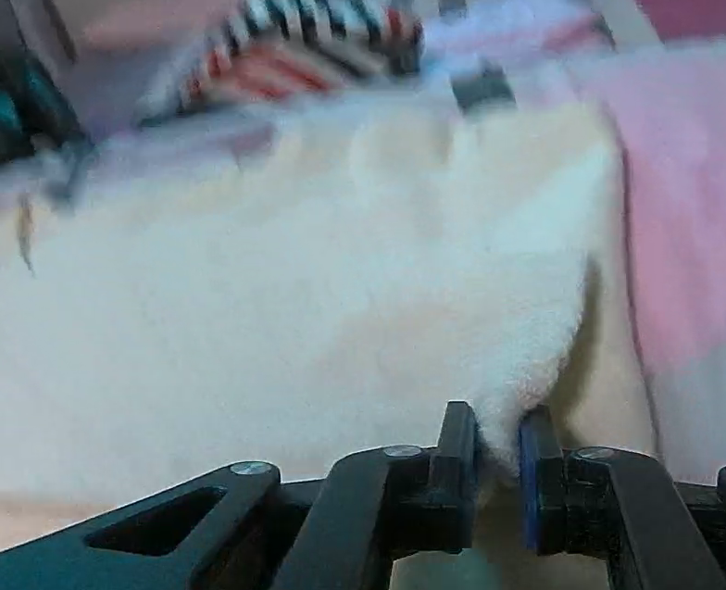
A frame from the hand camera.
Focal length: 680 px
Input: what is distance of point (383, 230) to the camera
Give it in centimetres. No need to be exact.
Output: about 25 cm
Input: Camera-to-point (436, 89) range? Give it in centimetres. No need to be exact.
Output: about 34 cm
Input: Estimate the distance that separates point (694, 38) and point (252, 244). Give it in centimetres. No need to be exact.
Output: about 83 cm
